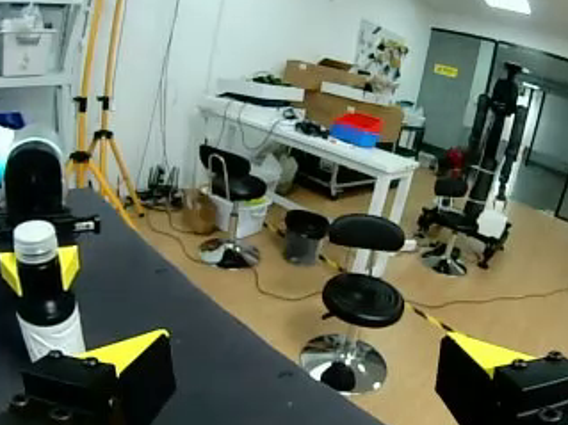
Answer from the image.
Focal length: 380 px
Q1. From the camera's point of view, how much farther is pixel [559, 45] than the bottle at [43, 306]?
A1. 3.16 m

